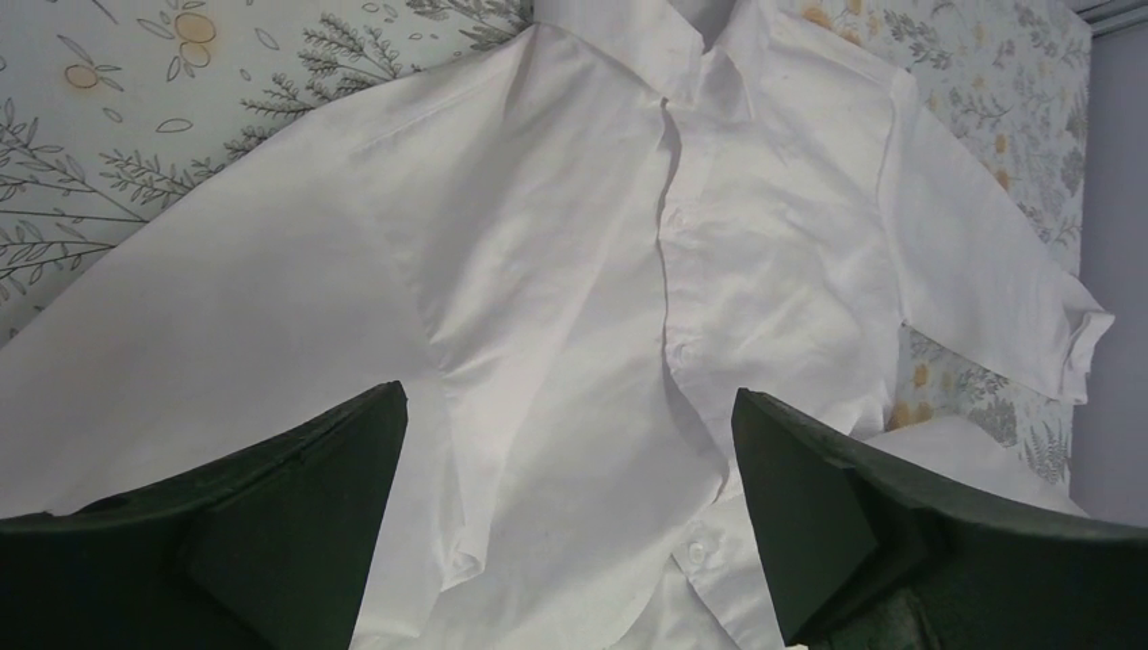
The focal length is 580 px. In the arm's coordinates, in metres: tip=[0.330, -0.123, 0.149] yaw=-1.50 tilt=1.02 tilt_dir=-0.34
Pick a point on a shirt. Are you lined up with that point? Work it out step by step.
Shirt: at (551, 294)
Spot straight below the gripper: (427, 381)
Gap right in the picture ≈ 0.055 m
Gap up in the picture ≈ 0.038 m
Picture right, in the arm's axes = (cos(yaw), sin(yaw)) = (cos(-1.50), sin(-1.50)) = (0.071, -0.997)
Picture up, in the arm's axes = (-sin(yaw), cos(yaw)) = (0.997, 0.071)
Move = gap right · picture right + gap up · picture up = 0.055 · (0.071, -0.997) + 0.038 · (0.997, 0.071) = (0.042, -0.052) m
New position = tip + move = (0.330, -0.123) + (0.042, -0.052) = (0.372, -0.175) m
Distance to move = √(0.042² + (-0.052)²) = 0.067 m
Lined up (within 0.02 m)? 0.067 ≥ 0.02, so no
